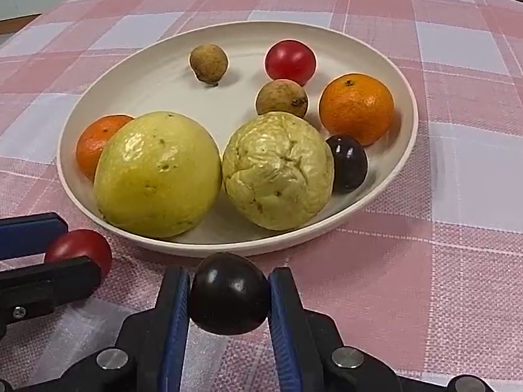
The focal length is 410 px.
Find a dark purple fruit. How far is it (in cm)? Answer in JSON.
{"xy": [347, 161], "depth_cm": 17.6}
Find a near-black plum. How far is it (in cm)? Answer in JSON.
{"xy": [230, 301], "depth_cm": 11.1}
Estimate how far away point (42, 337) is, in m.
0.162
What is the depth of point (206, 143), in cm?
16.5
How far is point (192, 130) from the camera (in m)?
0.163
